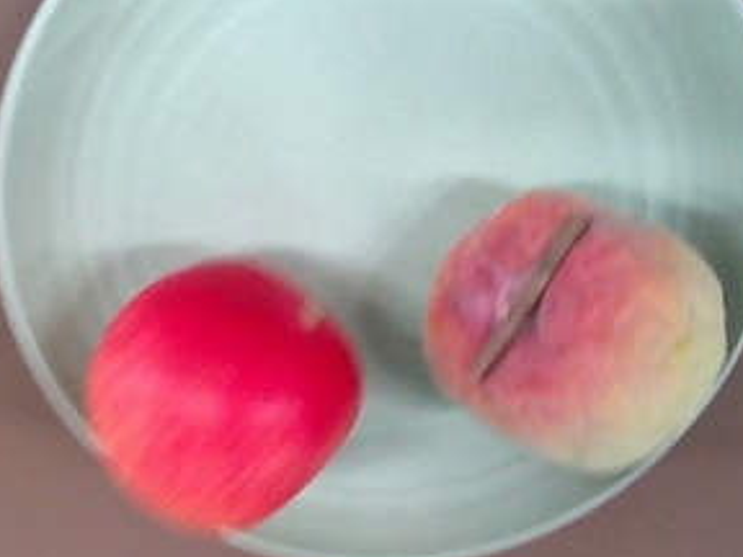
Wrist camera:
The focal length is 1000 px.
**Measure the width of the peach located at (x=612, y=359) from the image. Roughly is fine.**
8 centimeters

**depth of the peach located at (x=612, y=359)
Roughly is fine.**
25 centimeters

